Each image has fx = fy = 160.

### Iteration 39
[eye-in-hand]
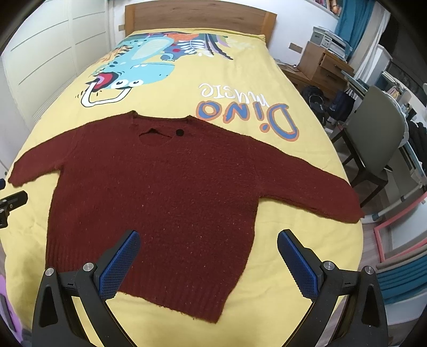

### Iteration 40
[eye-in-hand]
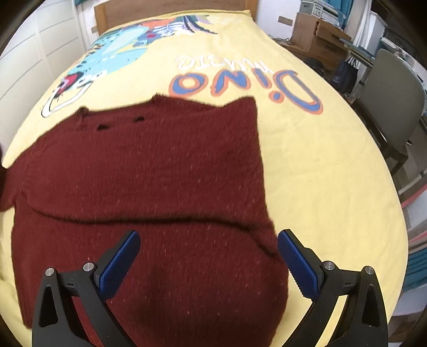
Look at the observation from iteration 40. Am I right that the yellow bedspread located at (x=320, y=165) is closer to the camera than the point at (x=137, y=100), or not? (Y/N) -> Y.
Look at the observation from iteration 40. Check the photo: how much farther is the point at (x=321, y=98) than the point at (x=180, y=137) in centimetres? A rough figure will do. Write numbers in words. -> Eleven centimetres.
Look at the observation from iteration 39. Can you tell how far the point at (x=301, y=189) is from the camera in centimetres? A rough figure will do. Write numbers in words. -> Thirty-seven centimetres.
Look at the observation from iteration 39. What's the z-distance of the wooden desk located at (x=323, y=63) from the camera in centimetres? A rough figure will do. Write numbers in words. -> Ninety-nine centimetres.
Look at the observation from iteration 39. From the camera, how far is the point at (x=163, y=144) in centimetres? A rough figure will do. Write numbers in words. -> Thirty-eight centimetres.
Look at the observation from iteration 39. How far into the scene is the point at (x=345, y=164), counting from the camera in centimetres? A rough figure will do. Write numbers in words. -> One hundred twenty-nine centimetres.
